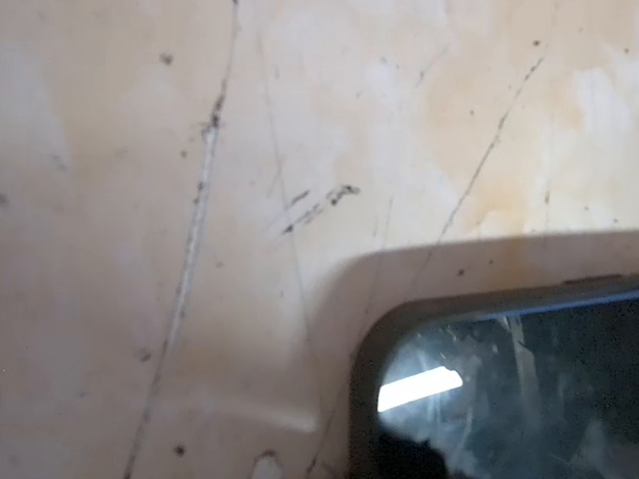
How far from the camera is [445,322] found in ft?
0.305

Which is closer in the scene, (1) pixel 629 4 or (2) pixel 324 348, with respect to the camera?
(2) pixel 324 348

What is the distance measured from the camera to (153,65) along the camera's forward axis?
0.087 metres

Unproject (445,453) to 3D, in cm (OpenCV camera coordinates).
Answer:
(2.3, 3.6, 9.6)

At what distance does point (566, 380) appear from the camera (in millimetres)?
103

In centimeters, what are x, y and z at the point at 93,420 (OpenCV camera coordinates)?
(-3.3, 2.5, 8.7)

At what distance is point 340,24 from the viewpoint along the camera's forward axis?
0.320 ft

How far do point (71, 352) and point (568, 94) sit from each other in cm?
11.0

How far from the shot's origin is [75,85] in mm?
84

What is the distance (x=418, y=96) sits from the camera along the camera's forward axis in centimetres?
10.4

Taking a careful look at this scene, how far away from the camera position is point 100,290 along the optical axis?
0.087 metres

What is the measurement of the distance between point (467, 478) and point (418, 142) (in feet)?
0.189

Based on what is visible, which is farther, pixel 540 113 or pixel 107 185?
pixel 540 113

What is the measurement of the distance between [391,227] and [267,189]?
2.5cm

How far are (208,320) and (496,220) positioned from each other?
0.202ft

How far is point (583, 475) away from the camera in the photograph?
0.352 feet

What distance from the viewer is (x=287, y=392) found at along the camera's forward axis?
0.098 meters

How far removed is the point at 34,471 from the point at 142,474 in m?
0.014

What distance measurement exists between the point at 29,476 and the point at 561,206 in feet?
0.359

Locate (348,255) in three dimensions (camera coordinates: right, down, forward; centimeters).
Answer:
(0.6, 0.3, 10.1)
